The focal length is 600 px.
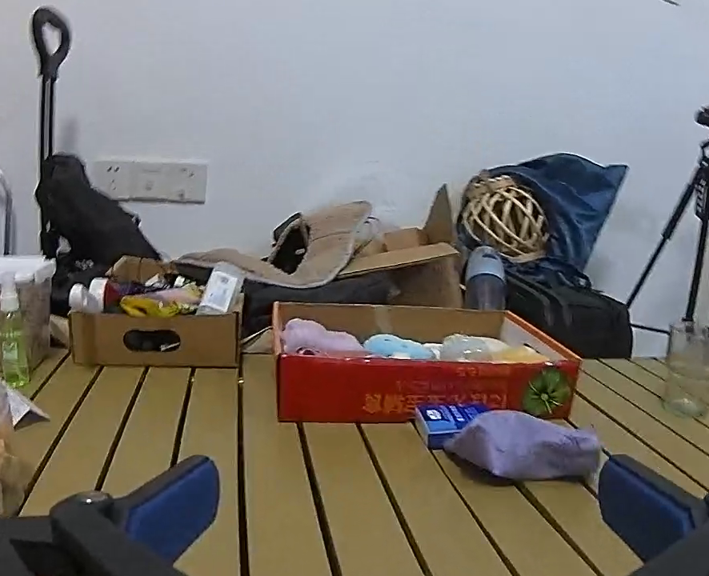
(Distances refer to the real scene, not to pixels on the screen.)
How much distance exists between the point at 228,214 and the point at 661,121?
3.827 ft

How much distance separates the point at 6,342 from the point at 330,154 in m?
0.872

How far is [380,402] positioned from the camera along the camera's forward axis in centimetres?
59.5

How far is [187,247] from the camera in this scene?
1.304 meters

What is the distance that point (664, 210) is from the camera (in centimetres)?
150.4

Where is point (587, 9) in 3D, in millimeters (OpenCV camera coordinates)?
(588, -736, 1351)

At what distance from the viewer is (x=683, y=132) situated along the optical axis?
4.828 ft

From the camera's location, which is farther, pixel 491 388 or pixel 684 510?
pixel 491 388

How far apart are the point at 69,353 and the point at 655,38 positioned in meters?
1.583

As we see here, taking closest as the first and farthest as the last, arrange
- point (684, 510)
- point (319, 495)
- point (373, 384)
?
point (684, 510) → point (319, 495) → point (373, 384)

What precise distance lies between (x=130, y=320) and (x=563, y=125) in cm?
115.4

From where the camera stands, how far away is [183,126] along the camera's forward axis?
1.247 metres

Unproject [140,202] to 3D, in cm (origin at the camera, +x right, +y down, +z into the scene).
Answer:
(-47.6, -19.2, 126.1)

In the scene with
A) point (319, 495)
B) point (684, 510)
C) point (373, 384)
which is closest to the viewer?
point (684, 510)

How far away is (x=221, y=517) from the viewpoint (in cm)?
41.7

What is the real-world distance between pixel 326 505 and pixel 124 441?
210 mm

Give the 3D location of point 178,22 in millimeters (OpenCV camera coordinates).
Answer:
(-399, -586, 1192)

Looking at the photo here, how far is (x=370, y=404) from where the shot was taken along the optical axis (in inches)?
23.41

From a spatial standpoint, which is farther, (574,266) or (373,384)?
(574,266)

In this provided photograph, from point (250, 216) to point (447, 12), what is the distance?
661mm

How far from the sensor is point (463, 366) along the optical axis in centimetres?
59.7

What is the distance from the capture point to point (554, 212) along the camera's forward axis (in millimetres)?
1226

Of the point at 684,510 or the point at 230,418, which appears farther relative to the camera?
the point at 230,418
